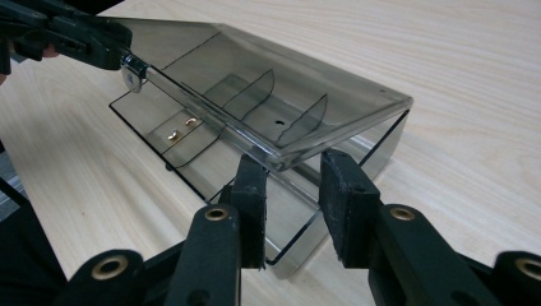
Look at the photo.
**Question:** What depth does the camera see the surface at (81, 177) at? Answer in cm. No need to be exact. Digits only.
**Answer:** 24

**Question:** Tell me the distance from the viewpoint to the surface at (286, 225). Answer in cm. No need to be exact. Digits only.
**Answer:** 18

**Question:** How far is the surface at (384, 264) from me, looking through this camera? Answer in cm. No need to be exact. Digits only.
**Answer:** 7

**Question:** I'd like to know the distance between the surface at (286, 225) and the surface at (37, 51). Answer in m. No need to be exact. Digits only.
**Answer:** 0.19

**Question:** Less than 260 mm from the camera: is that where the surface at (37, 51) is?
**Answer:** yes

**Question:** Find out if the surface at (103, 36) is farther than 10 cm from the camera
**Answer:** yes

